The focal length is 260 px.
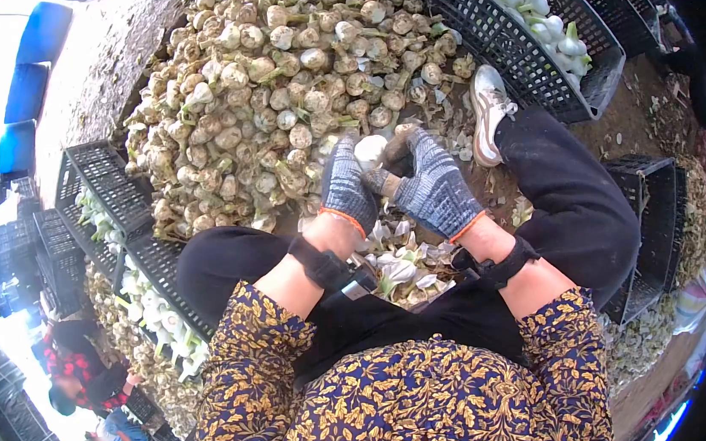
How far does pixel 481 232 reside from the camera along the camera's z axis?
0.232 meters

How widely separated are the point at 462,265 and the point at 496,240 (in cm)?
7.7

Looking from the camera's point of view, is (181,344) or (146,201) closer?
(181,344)

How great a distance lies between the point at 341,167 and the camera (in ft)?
0.875

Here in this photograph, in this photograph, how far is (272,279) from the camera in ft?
0.861

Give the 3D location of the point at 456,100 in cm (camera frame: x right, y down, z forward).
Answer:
(25.8, -28.9, 55.5)

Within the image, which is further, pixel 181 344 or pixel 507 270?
pixel 181 344

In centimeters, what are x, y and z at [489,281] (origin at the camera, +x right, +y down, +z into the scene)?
(14.7, 6.5, 24.7)

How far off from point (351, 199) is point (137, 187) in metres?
0.859

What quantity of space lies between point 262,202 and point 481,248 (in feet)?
1.733

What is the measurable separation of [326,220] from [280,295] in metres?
0.090

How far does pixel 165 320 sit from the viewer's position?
54.5 centimetres

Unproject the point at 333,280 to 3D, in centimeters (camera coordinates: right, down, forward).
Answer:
(-2.0, 6.2, 27.0)

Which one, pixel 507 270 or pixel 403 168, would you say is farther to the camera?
pixel 403 168

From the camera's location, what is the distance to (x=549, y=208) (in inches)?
11.41

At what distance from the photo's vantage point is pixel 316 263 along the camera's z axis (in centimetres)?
25.9

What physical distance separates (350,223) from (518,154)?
34.0 cm

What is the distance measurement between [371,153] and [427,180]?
7.4 centimetres

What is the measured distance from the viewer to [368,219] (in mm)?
280

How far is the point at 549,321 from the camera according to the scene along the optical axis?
0.648 feet

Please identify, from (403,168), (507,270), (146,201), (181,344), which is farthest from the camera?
(146,201)

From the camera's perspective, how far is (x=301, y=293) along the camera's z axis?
25.7 cm

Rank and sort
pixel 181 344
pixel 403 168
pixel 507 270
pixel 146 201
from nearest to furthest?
pixel 507 270
pixel 403 168
pixel 181 344
pixel 146 201
